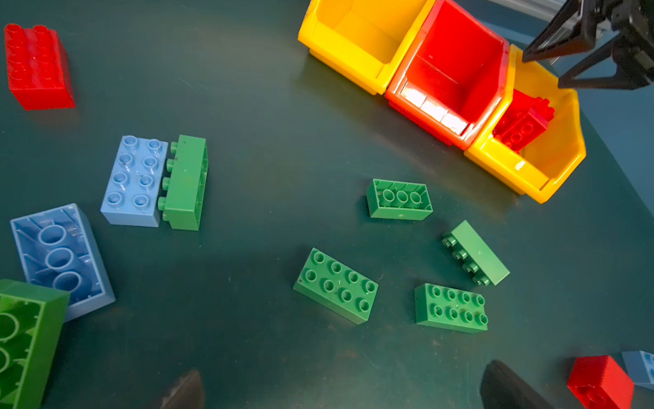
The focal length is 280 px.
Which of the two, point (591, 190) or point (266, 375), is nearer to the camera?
point (266, 375)

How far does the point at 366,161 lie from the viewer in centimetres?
31.7

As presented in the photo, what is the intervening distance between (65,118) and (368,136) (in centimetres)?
28.0

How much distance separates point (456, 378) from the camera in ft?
0.77

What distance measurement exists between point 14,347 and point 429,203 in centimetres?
30.8

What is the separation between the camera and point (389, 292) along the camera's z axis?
252 mm

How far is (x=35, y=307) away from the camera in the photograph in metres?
0.15

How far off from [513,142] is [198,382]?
431mm

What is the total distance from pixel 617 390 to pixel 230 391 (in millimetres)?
353

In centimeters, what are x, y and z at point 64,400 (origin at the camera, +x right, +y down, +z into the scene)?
(-15.2, 10.5, 16.0)

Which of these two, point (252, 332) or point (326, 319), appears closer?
point (252, 332)

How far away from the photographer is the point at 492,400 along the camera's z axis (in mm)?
80

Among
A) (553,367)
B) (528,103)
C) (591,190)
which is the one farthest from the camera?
(591,190)

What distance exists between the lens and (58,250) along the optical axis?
0.571 ft

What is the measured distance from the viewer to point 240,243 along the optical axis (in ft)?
0.76

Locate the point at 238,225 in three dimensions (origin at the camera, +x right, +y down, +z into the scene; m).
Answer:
(-0.075, 0.017, 0.238)

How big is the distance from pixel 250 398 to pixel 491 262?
24.0cm

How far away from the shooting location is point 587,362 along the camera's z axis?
26.9cm

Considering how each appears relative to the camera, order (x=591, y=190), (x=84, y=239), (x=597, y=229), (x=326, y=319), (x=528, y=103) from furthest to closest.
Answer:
(x=591, y=190), (x=597, y=229), (x=528, y=103), (x=326, y=319), (x=84, y=239)

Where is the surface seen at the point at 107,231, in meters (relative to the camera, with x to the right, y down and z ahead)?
(-0.160, 0.019, 0.207)

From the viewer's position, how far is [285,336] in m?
0.21

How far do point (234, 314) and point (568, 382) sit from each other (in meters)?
0.34

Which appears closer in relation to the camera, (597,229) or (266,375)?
(266,375)
